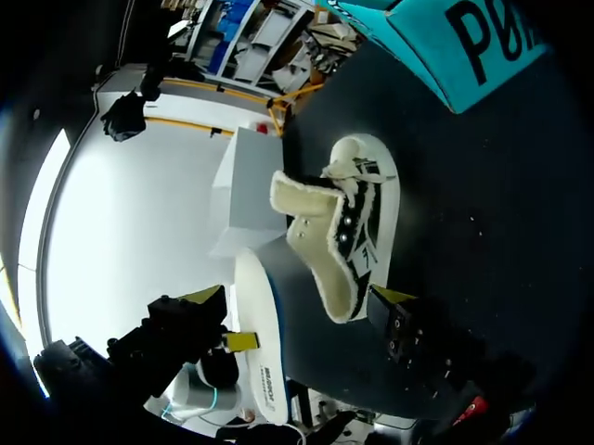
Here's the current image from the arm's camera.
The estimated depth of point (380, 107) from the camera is 26 centimeters.
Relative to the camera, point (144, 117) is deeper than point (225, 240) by 44 centimeters.
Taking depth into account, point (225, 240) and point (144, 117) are 130 centimeters apart.
